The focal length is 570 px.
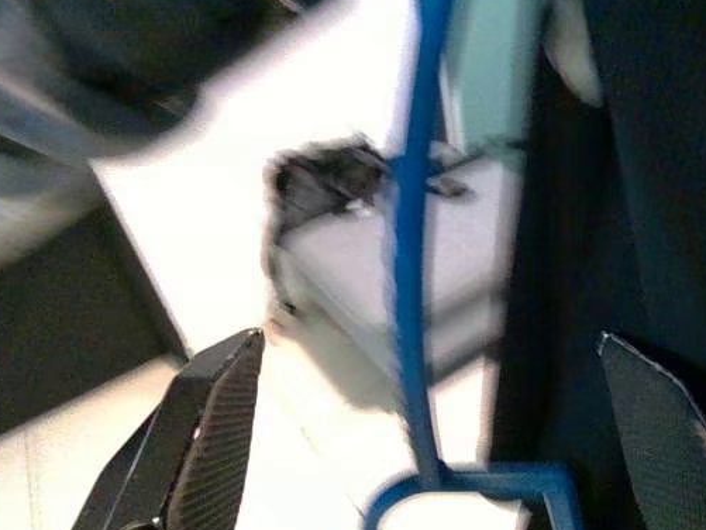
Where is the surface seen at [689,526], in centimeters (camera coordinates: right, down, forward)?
(4.5, 3.5, 7.3)

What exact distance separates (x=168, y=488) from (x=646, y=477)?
0.227 ft

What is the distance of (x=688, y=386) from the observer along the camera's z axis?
3.17 inches

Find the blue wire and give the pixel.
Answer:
[420,293]

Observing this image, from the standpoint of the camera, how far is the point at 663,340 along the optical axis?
0.09 m

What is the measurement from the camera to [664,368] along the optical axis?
0.08 meters

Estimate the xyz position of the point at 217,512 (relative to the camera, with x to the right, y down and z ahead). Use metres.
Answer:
(-0.019, 0.035, 0.081)

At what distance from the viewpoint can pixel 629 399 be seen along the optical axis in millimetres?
91

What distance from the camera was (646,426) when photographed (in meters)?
0.09

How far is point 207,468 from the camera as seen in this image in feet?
0.26

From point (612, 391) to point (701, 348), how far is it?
0.02 metres

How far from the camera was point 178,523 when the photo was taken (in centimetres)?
7.0

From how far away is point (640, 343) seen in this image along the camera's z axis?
89 millimetres
